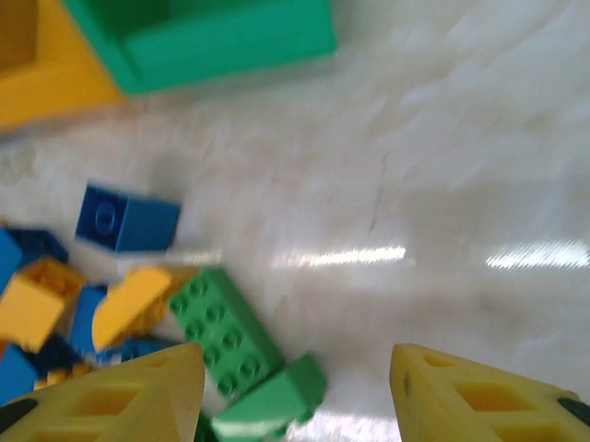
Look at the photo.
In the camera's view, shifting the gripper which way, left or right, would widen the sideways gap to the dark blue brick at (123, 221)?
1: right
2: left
1
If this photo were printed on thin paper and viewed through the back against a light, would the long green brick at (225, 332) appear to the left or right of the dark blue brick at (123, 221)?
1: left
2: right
1
